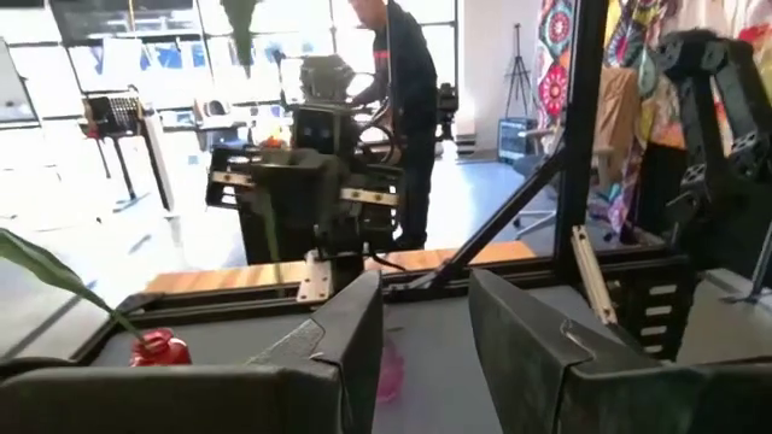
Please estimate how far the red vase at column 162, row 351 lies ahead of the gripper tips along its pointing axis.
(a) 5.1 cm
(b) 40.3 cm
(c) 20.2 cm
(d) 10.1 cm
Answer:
c
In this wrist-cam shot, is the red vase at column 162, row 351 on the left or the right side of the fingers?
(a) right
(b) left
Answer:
b
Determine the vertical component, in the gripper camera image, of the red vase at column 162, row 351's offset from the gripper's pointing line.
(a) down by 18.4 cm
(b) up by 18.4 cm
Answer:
a
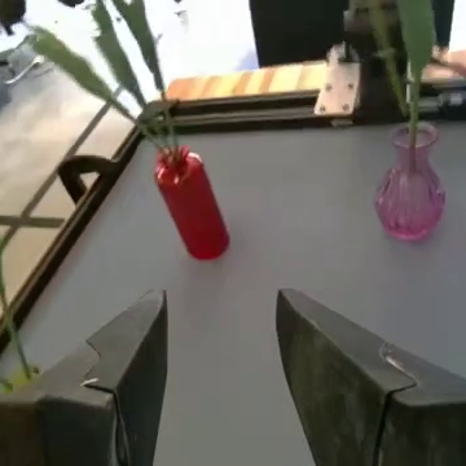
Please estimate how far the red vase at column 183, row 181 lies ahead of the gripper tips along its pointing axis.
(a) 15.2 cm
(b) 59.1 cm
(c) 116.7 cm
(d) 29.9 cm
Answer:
d
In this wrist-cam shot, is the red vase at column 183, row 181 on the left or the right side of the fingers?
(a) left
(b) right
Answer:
a
